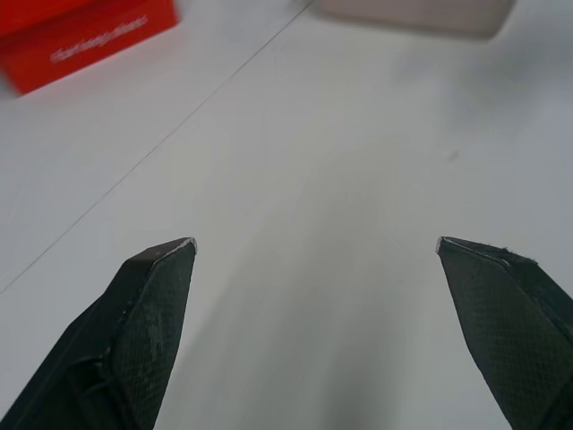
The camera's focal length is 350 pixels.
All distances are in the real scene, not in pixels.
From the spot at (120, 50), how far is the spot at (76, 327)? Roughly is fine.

Roughly 43cm.

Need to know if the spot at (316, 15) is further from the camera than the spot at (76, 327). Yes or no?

Yes.

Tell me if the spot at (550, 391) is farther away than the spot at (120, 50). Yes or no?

No.

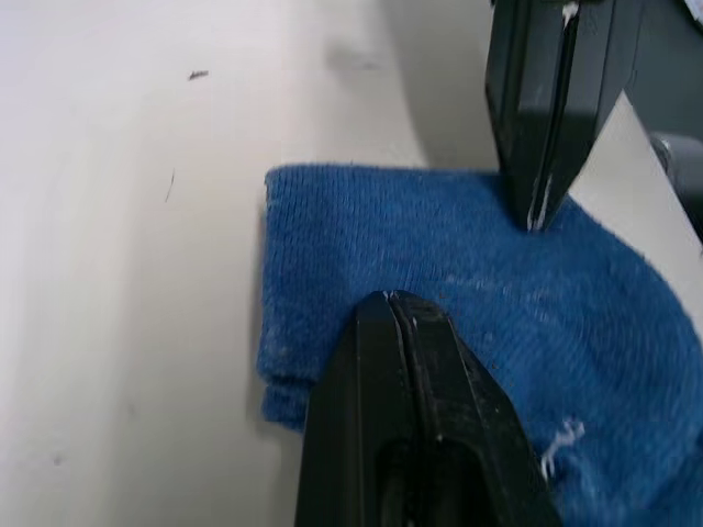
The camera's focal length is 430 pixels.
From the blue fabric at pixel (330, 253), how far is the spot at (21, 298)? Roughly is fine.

Roughly 9cm.

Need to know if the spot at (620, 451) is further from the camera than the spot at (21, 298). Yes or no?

No.

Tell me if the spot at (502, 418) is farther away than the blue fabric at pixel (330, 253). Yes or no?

No.

